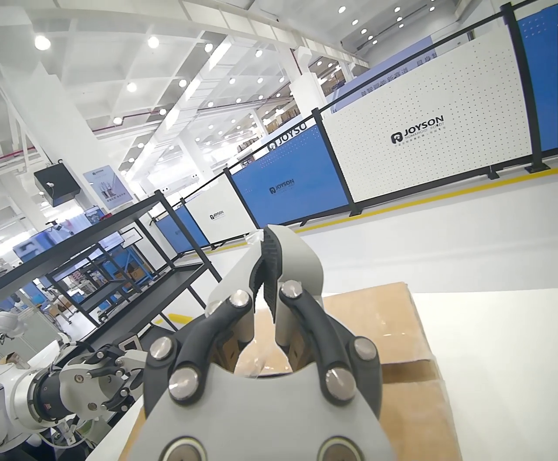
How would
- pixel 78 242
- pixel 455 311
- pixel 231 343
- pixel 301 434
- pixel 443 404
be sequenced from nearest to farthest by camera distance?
1. pixel 301 434
2. pixel 231 343
3. pixel 443 404
4. pixel 455 311
5. pixel 78 242

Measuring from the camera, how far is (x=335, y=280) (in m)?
1.589

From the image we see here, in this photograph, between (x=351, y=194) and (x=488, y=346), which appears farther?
(x=351, y=194)

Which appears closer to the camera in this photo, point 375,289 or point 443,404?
point 443,404

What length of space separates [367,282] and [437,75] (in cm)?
163.5

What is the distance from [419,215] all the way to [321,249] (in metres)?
0.892

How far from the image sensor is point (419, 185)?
189.2 centimetres

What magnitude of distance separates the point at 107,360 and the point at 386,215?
2203 mm

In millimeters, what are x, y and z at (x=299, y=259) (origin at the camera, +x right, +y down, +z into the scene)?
(13, 14, 97)

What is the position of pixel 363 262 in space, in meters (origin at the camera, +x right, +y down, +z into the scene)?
(0.712, 0.254, 1.614)

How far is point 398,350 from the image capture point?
173mm

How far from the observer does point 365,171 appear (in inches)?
82.03

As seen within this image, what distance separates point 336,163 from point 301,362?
2262 mm

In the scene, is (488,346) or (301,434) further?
(488,346)

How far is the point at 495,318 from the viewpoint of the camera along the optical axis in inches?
11.66

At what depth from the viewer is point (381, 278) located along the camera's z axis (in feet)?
4.531

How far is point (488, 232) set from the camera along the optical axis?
4.022ft

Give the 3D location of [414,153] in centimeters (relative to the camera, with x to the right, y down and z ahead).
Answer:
(127.2, -66.7, 179.2)

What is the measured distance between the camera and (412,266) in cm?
133.6

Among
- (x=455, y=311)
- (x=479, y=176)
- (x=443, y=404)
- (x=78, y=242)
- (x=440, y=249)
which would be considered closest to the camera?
(x=443, y=404)

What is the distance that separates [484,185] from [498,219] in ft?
1.698

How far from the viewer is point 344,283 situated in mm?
1518

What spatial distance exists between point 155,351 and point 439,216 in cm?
204.2
